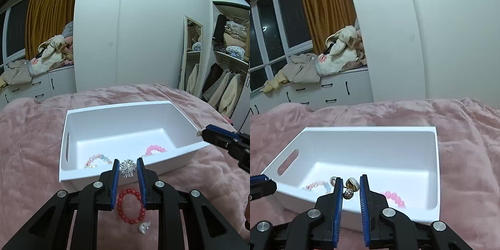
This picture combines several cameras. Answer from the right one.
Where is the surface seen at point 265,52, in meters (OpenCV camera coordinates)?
(-1.840, -1.329, 2.214)

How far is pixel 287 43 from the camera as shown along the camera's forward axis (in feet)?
6.762

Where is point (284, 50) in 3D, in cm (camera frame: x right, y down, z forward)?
(-135.7, -122.2, 210.7)

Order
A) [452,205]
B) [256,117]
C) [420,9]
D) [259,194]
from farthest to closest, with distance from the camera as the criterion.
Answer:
[420,9], [256,117], [452,205], [259,194]

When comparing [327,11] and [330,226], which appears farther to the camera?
[327,11]

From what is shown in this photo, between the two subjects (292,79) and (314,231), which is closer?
(314,231)

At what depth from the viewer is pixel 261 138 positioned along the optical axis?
0.497 m

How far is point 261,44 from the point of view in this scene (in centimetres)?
211.9

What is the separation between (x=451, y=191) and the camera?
10.19 inches

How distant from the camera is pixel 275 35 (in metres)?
2.055

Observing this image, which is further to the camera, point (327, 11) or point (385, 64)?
point (327, 11)

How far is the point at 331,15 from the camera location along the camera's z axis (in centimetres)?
164.7

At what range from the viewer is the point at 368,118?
545 millimetres

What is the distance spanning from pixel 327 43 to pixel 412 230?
1.740 m

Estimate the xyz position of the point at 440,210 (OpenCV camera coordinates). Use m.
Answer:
(0.114, 0.138, 0.232)

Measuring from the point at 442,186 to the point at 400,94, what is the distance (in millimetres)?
937

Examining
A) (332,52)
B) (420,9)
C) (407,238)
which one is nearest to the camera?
(407,238)

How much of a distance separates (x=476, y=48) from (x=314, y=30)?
72.87 inches

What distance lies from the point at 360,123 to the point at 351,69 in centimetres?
109.2

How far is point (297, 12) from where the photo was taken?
1.793m

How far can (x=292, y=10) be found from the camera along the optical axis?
1.774 m

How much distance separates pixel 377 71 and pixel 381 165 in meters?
0.887

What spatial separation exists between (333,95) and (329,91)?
0.222ft
